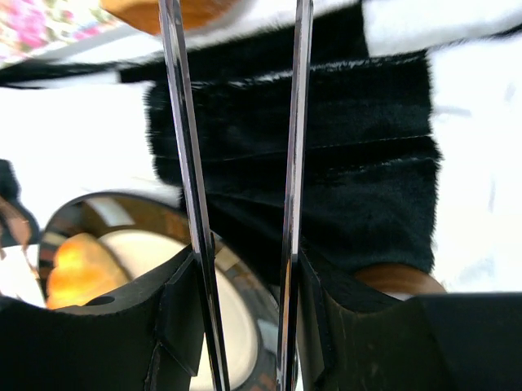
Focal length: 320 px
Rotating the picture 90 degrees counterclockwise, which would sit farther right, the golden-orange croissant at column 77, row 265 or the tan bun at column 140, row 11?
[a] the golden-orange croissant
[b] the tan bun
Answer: a
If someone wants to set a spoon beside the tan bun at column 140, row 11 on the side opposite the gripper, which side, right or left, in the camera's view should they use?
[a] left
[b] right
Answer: a
